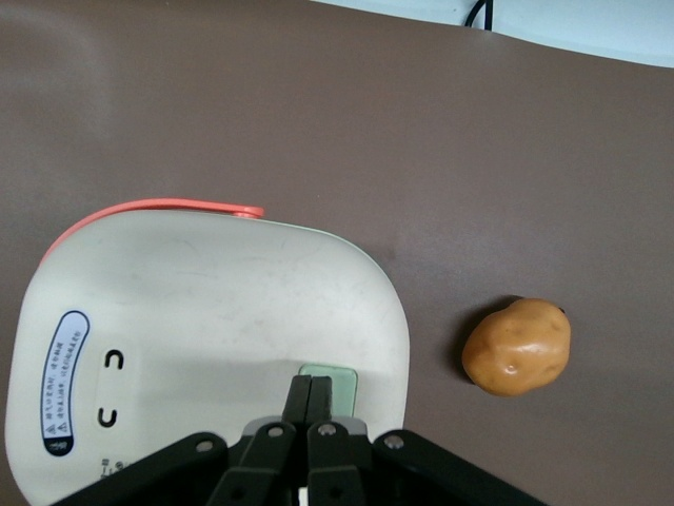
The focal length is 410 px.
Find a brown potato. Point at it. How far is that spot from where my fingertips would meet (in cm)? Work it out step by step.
Where the fingertips would meet: pixel (316, 393), depth: about 15.5 cm
Brown potato: pixel (516, 352), depth: about 30.9 cm
Forward = object depth - fingertip depth = 30.9 - 15.5 = 15.4 cm
Right of the fingertips: about 14.3 cm
Down from the fingertips: about 2.2 cm
Straight-line distance = sqrt(forward^2 + right^2 + down^2) = sqrt(15.4^2 + 14.3^2 + 2.2^2) = 21.1 cm
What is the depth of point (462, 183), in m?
0.37
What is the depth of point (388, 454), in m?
0.10
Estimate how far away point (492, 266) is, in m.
0.36
